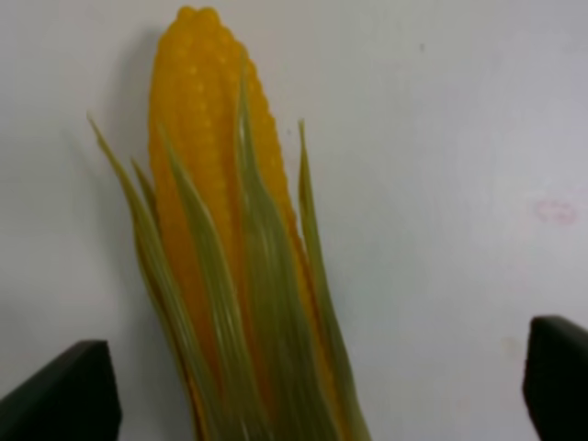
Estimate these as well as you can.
- Determine the distance from the surface at (x=506, y=272) to the corn near (x=233, y=266). Answer in meters. A rough figure will do.
- Estimated: 0.11 m.
- What's the distance from my viewpoint to the surface at (x=457, y=426), in meters? A rough figure will do.
- Roughly 0.20 m.
